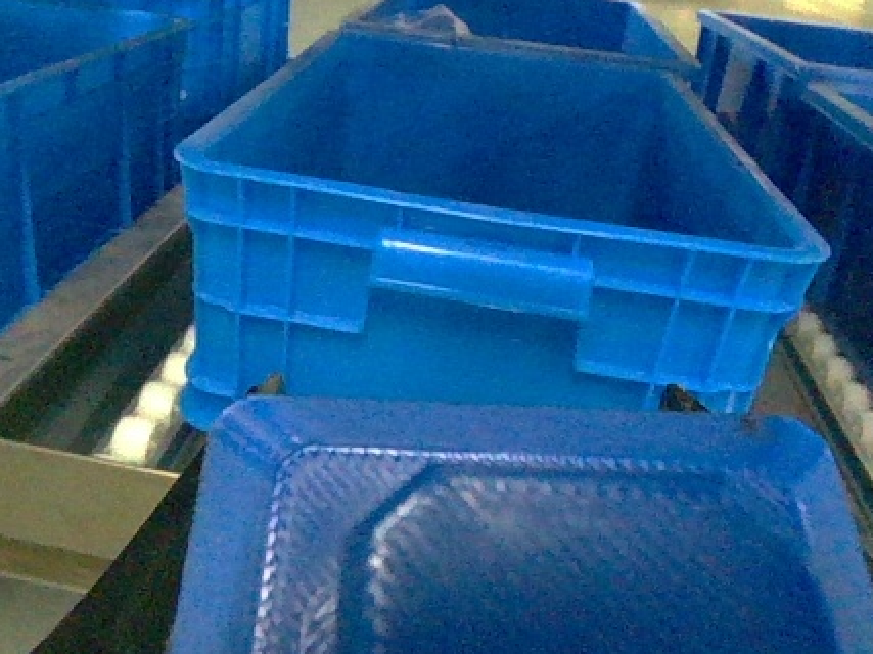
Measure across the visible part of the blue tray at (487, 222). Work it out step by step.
Real size ~ 30.5 cm
Opposite edges: (192, 230), (795, 214)
Size in the image = sqrt((795 - 192)**2 + (230 - 214)**2) = 603 px
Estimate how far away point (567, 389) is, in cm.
41.8
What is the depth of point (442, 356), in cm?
41.8
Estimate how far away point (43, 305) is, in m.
0.53
